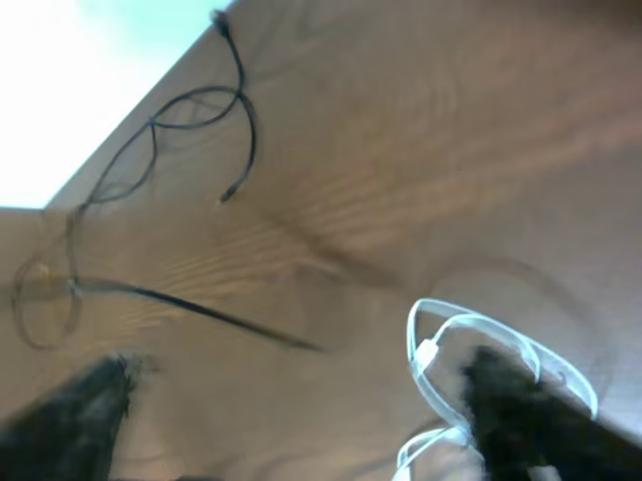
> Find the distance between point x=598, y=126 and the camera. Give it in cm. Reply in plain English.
29.8 cm, roughly.
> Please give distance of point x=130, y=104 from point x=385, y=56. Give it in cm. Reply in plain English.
I get 46.4 cm.
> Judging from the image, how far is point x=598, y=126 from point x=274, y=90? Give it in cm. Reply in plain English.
Best guess: 31.3 cm.
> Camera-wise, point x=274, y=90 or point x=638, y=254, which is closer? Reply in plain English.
Point x=638, y=254 is closest.
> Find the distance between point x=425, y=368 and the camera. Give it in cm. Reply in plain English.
Roughly 37.1 cm.
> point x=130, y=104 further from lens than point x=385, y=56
yes
